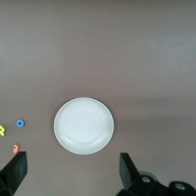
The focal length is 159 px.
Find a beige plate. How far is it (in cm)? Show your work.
Location: (84, 126)
Opposite edges: (53, 126), (114, 126)
Size in the image = 114 - 53 = 61 px
Real size ≈ 20.1 cm
Depth = focal length * real size / size in the image = 159 * 20.1 / 61 = 52.4 cm
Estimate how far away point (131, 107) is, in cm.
53.6
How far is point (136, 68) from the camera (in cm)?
51.4
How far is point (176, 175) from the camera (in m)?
0.581
